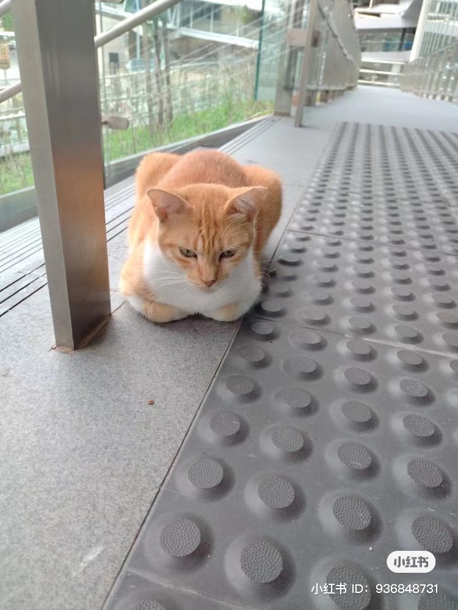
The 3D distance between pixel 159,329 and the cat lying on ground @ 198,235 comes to 14.1 cm.
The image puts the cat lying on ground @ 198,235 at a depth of 77.3 cm.
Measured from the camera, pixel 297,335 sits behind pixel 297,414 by 13.2 cm.
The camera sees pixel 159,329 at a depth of 79.6 cm.
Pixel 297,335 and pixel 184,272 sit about 18.2 cm from each other.
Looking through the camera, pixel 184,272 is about 79.2 cm away.
